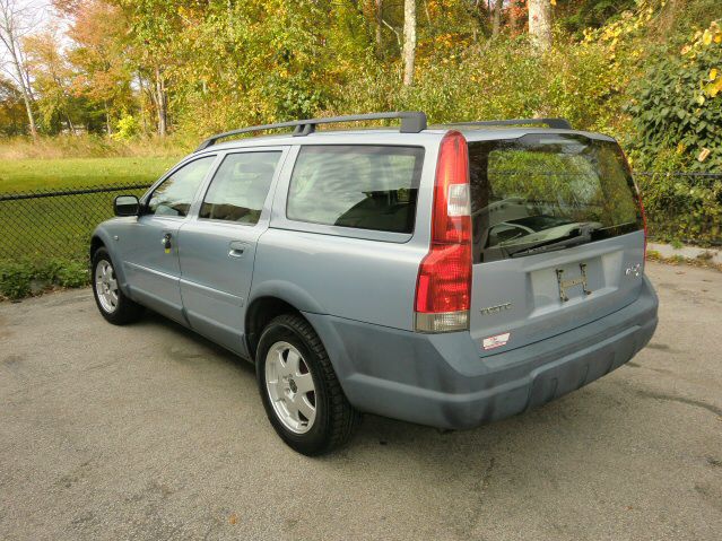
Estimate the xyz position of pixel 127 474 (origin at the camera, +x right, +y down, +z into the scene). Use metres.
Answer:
(-1.20, 1.05, 2.91)

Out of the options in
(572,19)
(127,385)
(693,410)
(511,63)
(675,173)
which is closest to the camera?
(693,410)

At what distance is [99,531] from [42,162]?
2595 centimetres

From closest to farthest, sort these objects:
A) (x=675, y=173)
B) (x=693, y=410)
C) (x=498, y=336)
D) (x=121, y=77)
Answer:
(x=498, y=336)
(x=693, y=410)
(x=675, y=173)
(x=121, y=77)

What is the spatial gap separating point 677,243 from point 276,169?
241 inches

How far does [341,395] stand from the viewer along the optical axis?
2772mm

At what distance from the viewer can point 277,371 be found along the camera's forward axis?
10.4 feet

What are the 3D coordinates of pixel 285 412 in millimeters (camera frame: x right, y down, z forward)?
(-423, 796, 3174)

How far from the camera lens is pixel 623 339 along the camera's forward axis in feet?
9.52

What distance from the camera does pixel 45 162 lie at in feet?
80.3

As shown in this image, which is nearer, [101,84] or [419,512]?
[419,512]

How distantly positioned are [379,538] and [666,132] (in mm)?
7273

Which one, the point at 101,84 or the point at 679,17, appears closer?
the point at 679,17

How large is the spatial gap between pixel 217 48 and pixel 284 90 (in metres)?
1.48

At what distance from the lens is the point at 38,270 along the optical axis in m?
6.86

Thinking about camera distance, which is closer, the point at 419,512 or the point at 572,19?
the point at 419,512

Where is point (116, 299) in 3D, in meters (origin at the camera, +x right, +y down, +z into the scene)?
(-2.28, 0.27, 5.31)

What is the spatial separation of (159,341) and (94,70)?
50456 millimetres

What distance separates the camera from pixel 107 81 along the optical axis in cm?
4630

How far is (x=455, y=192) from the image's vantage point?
92.6 inches

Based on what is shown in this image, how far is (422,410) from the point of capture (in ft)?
7.95

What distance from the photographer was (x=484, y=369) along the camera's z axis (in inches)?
92.3

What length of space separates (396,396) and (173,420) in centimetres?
168
